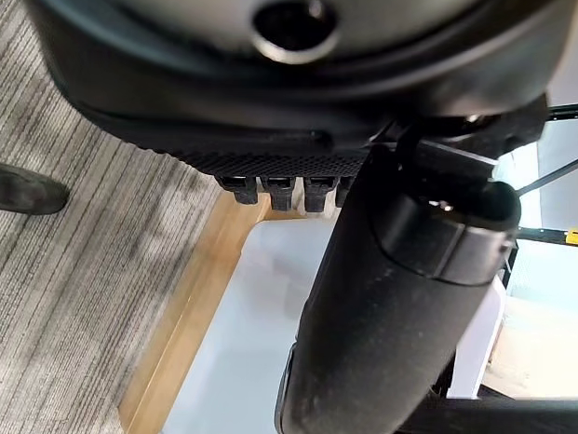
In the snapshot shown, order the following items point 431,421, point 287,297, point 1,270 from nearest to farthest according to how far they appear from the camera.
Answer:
1. point 431,421
2. point 287,297
3. point 1,270

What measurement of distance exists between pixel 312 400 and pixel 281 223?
0.352 metres

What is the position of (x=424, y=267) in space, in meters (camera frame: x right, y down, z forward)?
(0.027, 0.010, 0.054)

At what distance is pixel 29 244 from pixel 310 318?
0.544 meters

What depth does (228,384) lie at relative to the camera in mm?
363

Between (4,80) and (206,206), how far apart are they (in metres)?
0.329

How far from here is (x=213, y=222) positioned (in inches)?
22.44

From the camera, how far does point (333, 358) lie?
0.225 ft

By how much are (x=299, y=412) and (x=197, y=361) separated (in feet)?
1.364

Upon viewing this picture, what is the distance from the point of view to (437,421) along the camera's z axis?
7.8 cm

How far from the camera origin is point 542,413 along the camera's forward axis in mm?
71

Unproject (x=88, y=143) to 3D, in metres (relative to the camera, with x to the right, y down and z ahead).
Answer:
(-0.313, -0.114, 0.468)

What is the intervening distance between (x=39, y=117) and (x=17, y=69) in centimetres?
6.5

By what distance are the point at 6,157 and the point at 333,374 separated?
549 mm

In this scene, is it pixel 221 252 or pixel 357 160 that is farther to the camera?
pixel 221 252

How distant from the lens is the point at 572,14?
3.8cm

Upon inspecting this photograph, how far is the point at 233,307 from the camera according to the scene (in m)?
0.422

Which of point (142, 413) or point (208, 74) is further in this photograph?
point (142, 413)

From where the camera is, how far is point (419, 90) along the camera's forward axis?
46 millimetres

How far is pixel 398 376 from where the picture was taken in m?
0.065

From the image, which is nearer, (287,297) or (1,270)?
(287,297)

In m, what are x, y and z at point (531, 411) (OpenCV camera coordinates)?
(0.068, 0.054, 0.072)

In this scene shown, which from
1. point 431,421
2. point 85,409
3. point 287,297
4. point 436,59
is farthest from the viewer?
point 85,409
